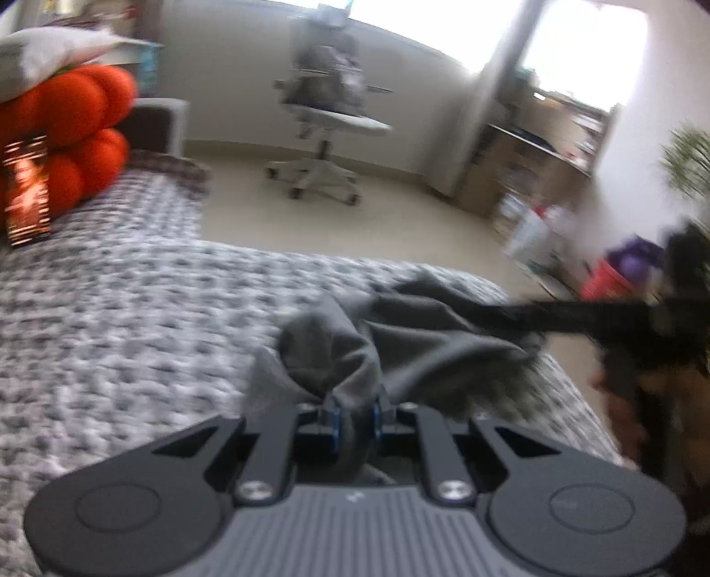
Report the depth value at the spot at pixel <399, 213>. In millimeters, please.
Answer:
1995 millimeters
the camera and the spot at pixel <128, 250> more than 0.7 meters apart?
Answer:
no
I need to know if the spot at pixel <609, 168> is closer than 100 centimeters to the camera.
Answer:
no
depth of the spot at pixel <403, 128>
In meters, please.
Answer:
2.384 meters
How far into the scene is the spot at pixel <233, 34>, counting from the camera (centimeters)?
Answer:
161.9 centimeters
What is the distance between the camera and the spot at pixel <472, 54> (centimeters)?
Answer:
212.3 centimeters
